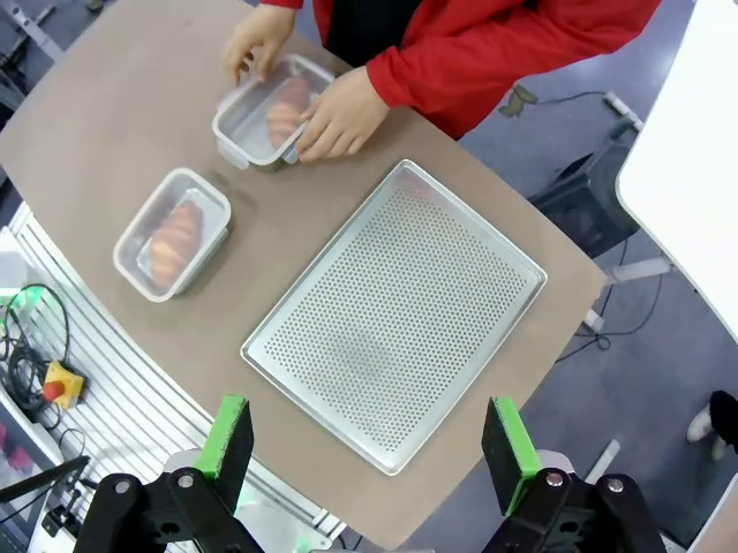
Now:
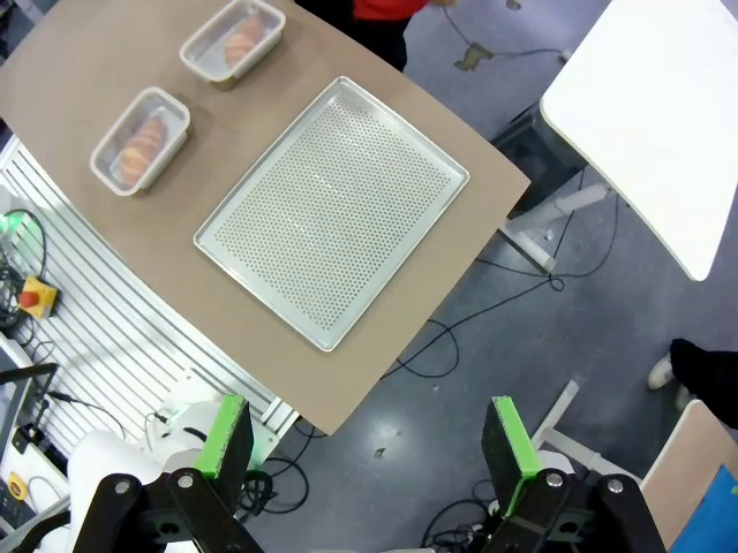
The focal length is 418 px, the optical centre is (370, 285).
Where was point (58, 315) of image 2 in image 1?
[86, 403]
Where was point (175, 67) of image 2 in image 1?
[208, 141]
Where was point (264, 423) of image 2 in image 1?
[315, 526]
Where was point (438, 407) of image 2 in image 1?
[480, 471]
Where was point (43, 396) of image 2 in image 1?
[74, 485]
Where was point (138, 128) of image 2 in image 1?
[168, 212]
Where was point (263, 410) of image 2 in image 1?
[314, 515]
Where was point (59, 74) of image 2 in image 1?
[74, 137]
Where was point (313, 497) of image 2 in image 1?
out of view
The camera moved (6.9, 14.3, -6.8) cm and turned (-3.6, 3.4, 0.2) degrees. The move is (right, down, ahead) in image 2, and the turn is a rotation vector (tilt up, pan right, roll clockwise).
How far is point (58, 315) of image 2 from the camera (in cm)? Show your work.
In image 1: (86, 403)
Lens distortion: too large to triangulate
Estimated depth ≈ 77.3 cm
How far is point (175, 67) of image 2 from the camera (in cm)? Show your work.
In image 1: (208, 141)
Lens distortion: too large to triangulate
Estimated depth ≈ 68.6 cm
